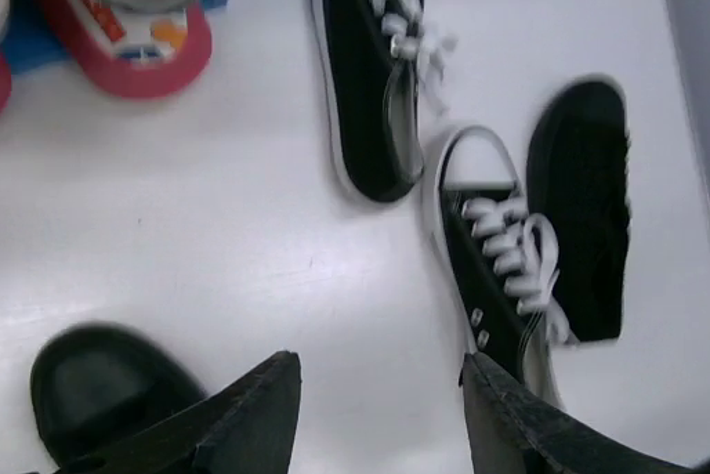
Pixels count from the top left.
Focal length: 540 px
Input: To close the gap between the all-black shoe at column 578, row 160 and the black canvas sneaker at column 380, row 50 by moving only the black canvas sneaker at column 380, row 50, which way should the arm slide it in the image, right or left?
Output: right
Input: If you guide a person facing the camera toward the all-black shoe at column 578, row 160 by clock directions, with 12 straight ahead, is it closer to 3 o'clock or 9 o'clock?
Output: 9 o'clock
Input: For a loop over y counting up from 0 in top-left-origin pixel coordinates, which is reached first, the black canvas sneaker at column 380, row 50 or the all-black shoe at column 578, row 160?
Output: the black canvas sneaker
